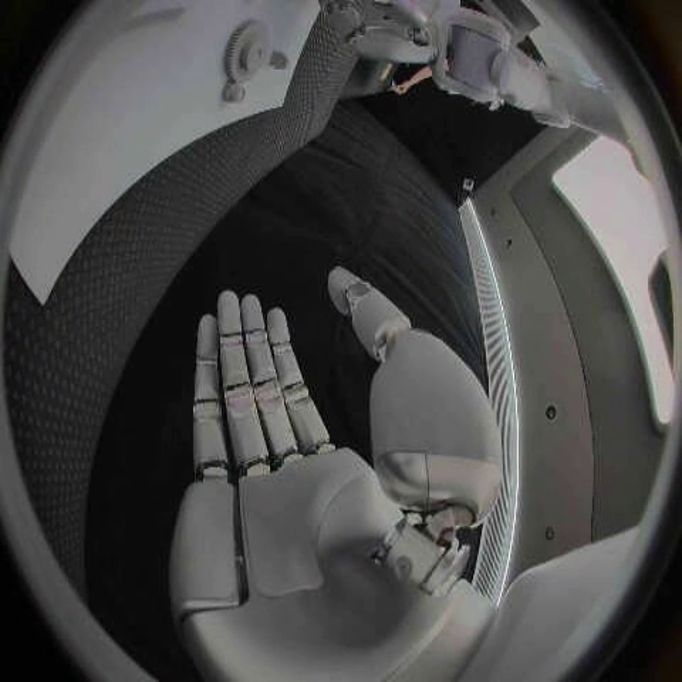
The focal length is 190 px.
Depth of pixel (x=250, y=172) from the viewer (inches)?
12.0in or so.
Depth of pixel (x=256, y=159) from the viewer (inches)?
11.6in or so.
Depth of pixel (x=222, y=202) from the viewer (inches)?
10.5in or so.
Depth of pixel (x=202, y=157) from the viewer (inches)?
6.3in or so.
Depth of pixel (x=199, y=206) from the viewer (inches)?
8.3in or so.
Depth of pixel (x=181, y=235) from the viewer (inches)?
7.9in or so.
